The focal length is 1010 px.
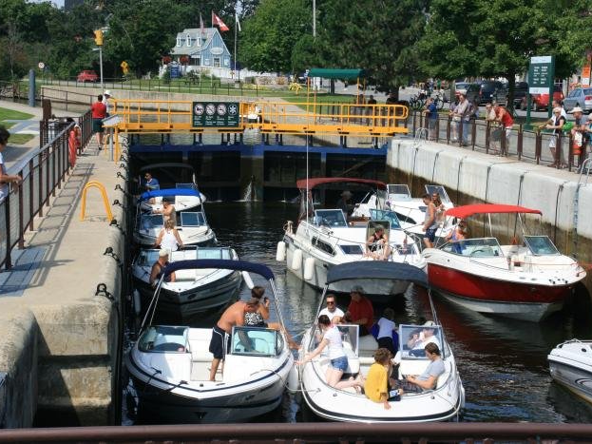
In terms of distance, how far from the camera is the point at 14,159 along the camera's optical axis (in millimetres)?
33612

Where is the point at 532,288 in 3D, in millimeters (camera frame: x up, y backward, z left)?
(-1408, -21429, -5010)

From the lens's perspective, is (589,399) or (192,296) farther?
(192,296)

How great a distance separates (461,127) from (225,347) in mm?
23347

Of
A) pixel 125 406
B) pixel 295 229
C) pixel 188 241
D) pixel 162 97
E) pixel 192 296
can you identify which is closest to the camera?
pixel 125 406

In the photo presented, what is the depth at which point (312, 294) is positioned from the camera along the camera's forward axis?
81.9ft

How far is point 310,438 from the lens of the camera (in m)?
6.08

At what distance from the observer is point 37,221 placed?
19.7 meters

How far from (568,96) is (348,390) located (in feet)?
146

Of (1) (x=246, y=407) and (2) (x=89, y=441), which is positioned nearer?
(2) (x=89, y=441)

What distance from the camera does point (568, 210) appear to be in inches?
940

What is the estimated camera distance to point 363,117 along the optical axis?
4254 cm

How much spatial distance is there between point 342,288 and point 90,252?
806 cm

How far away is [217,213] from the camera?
39.5 metres

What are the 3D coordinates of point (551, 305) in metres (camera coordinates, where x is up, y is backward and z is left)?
(-1.78, -21.52, -5.44)

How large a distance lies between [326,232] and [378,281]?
2950 millimetres

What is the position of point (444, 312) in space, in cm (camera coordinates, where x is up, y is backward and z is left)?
(-208, -2333, -342)

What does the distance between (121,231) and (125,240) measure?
4.62 metres

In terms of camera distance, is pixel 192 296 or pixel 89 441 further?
pixel 192 296

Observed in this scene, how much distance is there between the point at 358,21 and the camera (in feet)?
199

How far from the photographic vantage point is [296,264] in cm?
2538

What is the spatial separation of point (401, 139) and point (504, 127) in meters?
9.28

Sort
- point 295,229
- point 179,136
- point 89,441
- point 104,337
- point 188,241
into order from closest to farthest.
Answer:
point 89,441
point 104,337
point 188,241
point 295,229
point 179,136
